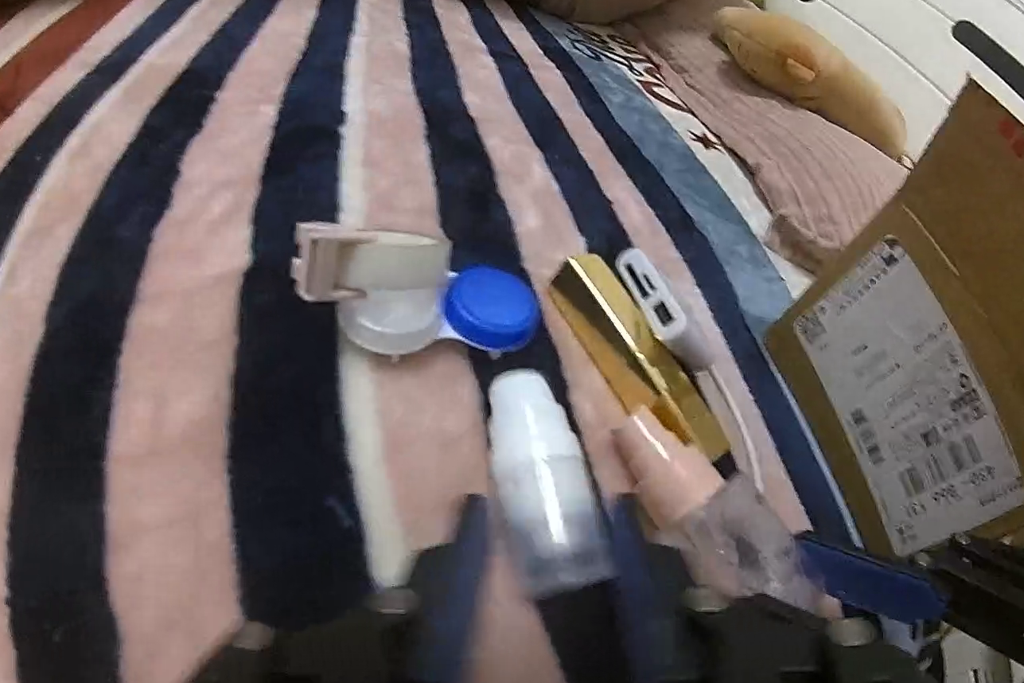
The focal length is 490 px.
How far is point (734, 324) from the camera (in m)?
0.23
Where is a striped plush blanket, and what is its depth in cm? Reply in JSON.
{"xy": [154, 447], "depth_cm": 9.0}
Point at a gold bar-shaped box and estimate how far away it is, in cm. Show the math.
Location: (645, 376)
Edge pixels: (564, 263), (694, 445)
Span in the image = sqrt((694 - 564)^2 + (445 - 263)^2) = 224 px
True span: about 8.0 cm
Distance = focal length * true span / span in the image = 490 * 8.0 / 224 = 17.5 cm
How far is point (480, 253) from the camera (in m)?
0.18
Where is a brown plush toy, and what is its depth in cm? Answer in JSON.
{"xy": [782, 52], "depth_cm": 35.0}
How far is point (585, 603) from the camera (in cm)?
12.2
